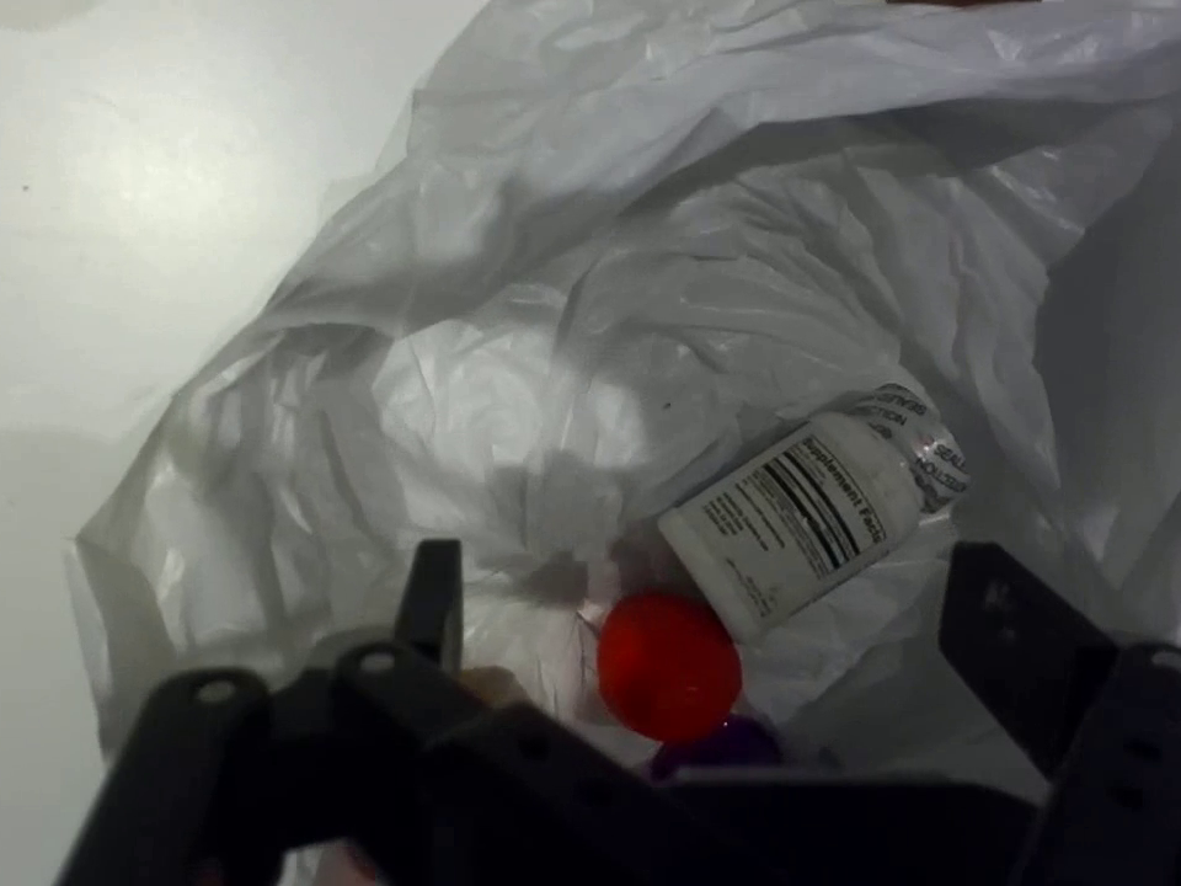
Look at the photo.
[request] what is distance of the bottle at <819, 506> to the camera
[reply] 255 millimetres or so.
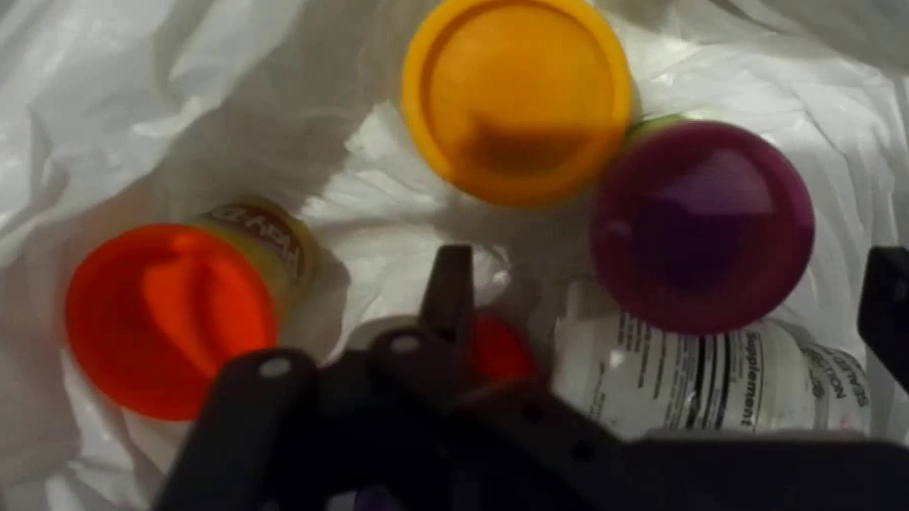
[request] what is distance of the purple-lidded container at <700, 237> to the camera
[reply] 168 millimetres or so.
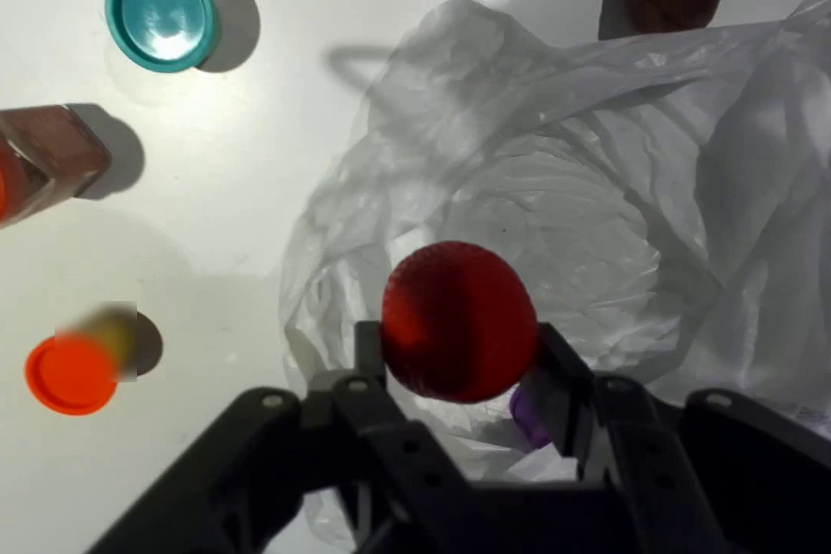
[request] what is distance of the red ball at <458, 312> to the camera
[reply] 144 millimetres or so.
